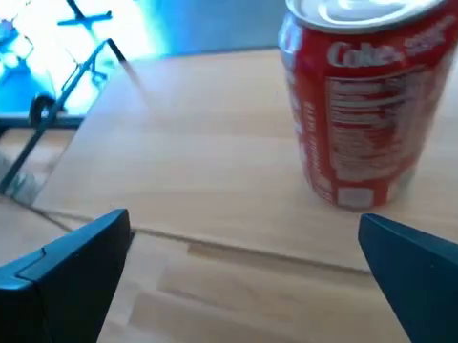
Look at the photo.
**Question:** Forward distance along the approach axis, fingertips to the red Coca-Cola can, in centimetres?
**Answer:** 1.1 centimetres

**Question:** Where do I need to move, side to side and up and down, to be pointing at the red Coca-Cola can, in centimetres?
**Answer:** 3.6 centimetres right / 5.8 centimetres up

